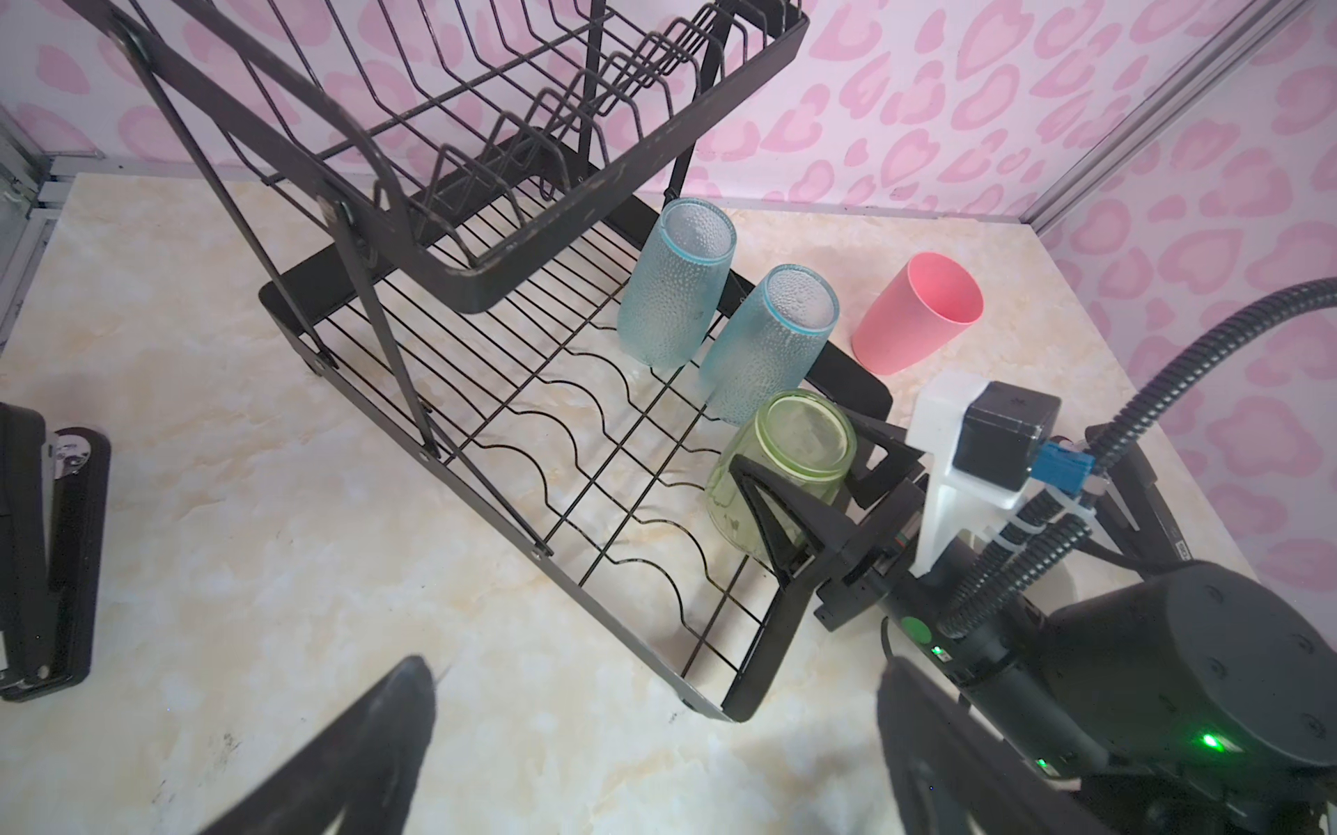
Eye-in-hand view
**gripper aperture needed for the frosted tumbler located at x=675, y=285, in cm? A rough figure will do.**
7

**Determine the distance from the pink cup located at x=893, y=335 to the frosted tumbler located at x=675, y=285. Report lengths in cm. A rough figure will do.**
25

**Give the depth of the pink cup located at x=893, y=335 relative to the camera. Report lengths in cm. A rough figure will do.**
45

